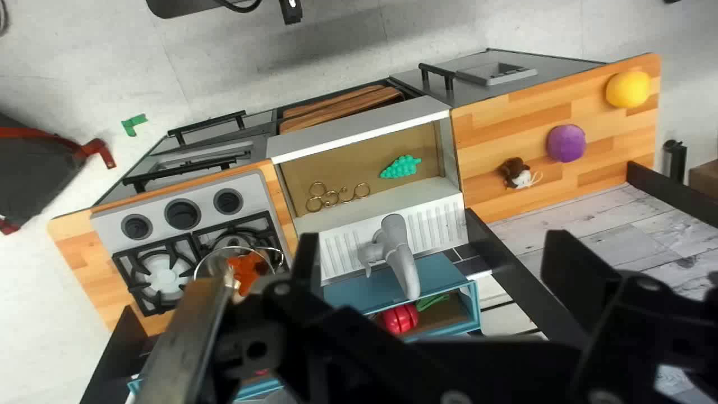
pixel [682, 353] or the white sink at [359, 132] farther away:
white sink at [359, 132]
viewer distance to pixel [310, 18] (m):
1.17
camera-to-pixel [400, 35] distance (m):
1.23
